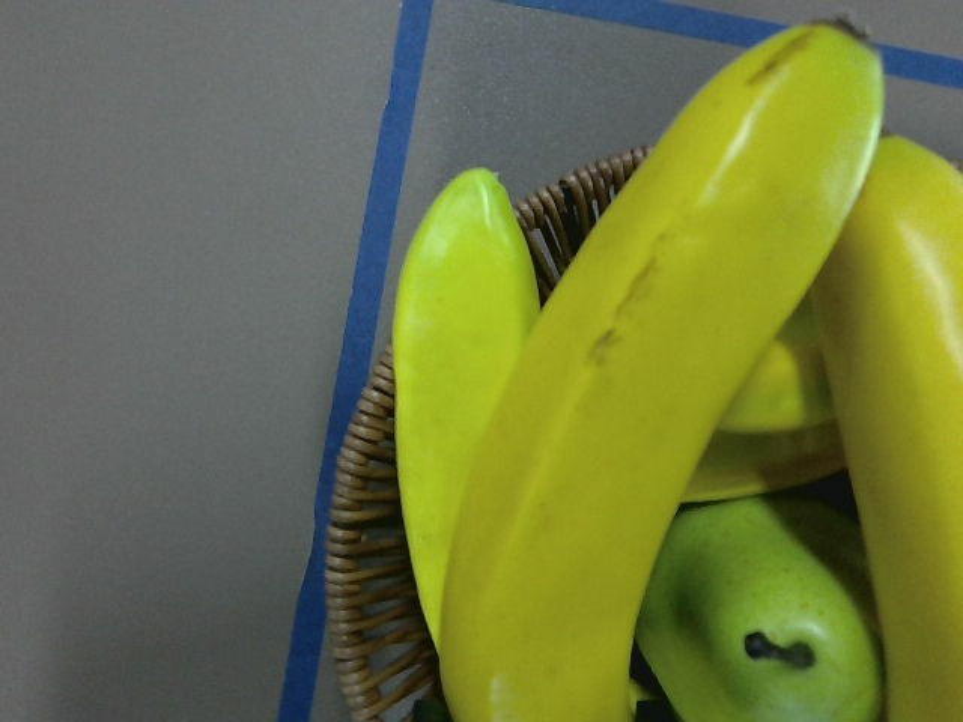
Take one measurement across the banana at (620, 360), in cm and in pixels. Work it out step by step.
Physical span ≈ 3.7 cm
Opposite edges: (536, 324), (726, 407)
Span in the image = √((726 - 536)² + (407 - 324)²) = 207 px
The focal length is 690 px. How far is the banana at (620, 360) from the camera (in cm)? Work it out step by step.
Depth = focal length × physical span / span in the image = 690 × 3.7 / 207 = 12.3 cm
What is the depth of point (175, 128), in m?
0.228
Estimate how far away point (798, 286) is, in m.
0.119
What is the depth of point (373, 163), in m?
0.230
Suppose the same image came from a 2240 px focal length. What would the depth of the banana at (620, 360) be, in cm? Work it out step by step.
Depth = focal length × physical span / span in the image = 2240 × 3.7 / 207 = 40.0 cm
